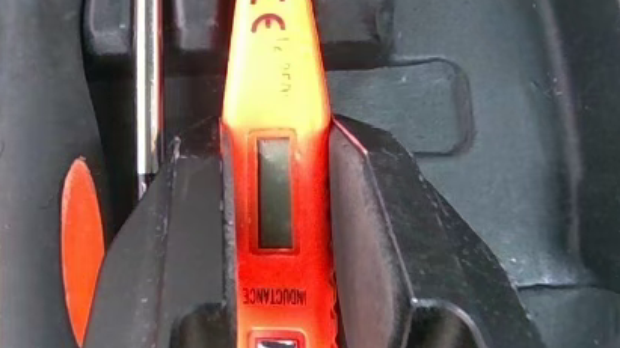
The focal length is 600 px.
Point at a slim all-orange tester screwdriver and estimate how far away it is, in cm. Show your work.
Pixel: (269, 118)
Edge pixels: (223, 105), (329, 102)
Size in pixels = sqrt((329 - 223)^2 + (105 - 102)^2) = 106 px
True size ≈ 1.7 cm
Depth = focal length * true size / size in pixels = 600 * 1.7 / 106 = 9.6 cm
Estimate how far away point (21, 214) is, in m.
0.090
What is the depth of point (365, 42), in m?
0.107
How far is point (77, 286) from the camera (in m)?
0.092
